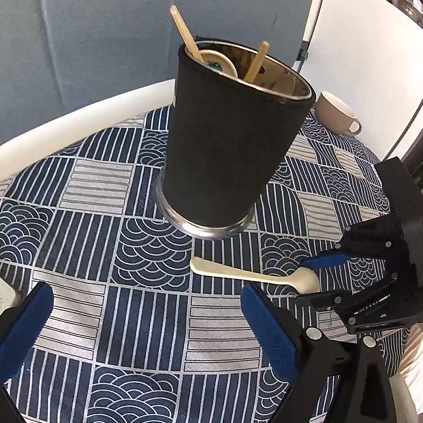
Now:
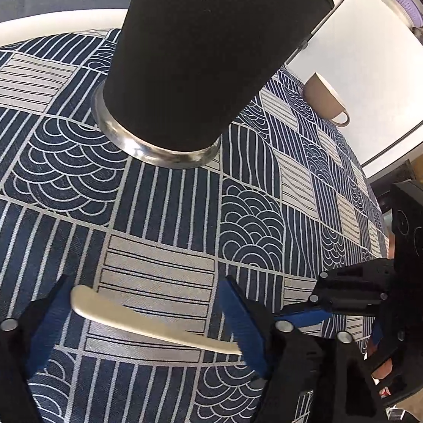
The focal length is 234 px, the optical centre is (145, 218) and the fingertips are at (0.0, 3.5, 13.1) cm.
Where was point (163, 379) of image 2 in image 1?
[236, 382]
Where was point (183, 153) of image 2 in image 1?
[229, 226]
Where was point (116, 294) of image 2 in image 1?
[200, 332]
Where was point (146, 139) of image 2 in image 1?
[203, 224]
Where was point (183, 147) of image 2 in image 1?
[229, 222]
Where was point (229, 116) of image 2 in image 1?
[258, 191]
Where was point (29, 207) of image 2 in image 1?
[135, 288]
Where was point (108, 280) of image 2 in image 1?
[194, 325]
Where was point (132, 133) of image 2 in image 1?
[192, 221]
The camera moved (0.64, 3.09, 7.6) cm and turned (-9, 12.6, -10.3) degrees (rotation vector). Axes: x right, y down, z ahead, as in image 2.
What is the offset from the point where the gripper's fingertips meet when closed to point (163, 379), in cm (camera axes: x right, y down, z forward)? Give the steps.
Same point in image 1: (236, 382)
Lens distortion: too large to triangulate
Depth by eye ≈ 11.6 cm
Right of the camera ≈ 1.1 cm
Down from the camera ≈ 9.7 cm
From the fingertips = (right, down, depth) − fingertips = (1.1, 9.7, 11.6) − (0.0, 3.5, 13.1) = (1.1, 6.2, -1.5) cm
Between the fingers? no
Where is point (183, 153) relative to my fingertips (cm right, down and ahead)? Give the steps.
Same point in image 1: (229, 226)
Lens distortion: too large to triangulate
Depth by eye ≈ 16.8 cm
Right of the camera ≈ 2.8 cm
Down from the camera ≈ -4.8 cm
From the fingertips = (right, down, depth) − fingertips = (2.8, -4.8, 16.8) − (0.0, 3.5, 13.1) = (2.8, -8.3, 3.7) cm
Between the fingers? no
